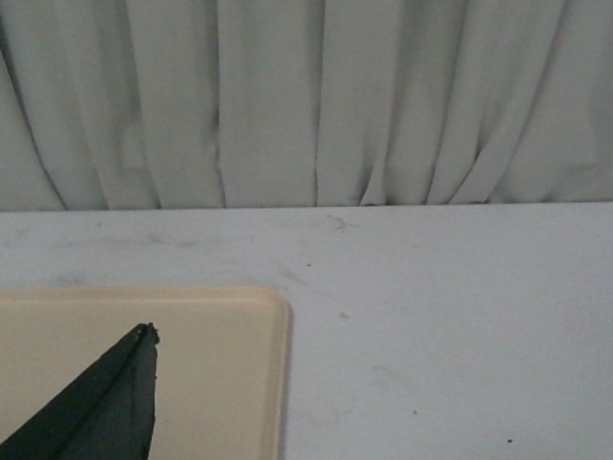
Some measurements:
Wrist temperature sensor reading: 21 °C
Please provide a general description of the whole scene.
A pale, lightly marked surface stretches in front of a hanging grey curtain. A beige, flat item with a rounded corner and a raised edge lies on the left side of the surface. A dark, pointed part, apparently a gripper finger, extends into view from the lower left.
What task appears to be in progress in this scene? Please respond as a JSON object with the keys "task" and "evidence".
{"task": "unclear", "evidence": "The gripper is not visibly holding any object, and no object is visible on the exposed surfaces."}
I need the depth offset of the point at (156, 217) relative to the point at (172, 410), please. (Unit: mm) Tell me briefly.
218 mm behind.
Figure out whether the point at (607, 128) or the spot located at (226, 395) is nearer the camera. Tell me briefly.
The spot located at (226, 395) is closer.
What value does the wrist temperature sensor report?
The wrist temperature sensor reports 21 °C.
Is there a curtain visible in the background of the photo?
Yes, a grey curtain hangs across the background.
